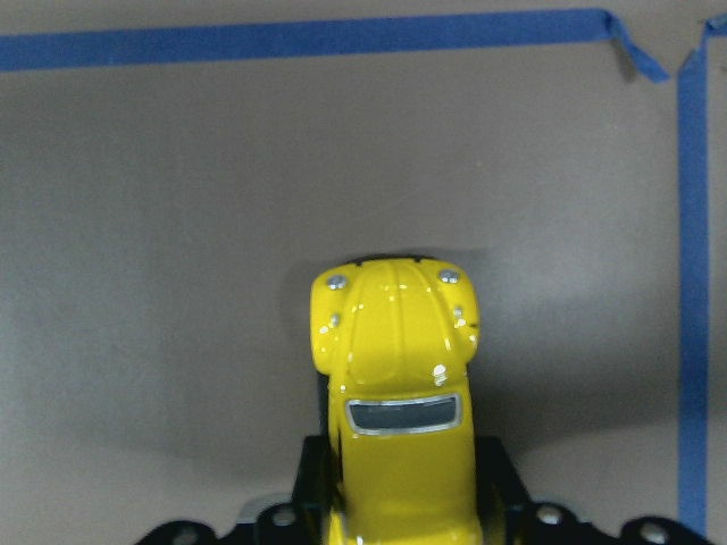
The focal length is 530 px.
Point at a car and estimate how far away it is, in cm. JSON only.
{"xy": [394, 320], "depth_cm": 14.1}
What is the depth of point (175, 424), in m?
0.169
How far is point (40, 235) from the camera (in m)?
0.160
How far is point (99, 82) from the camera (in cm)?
15.6
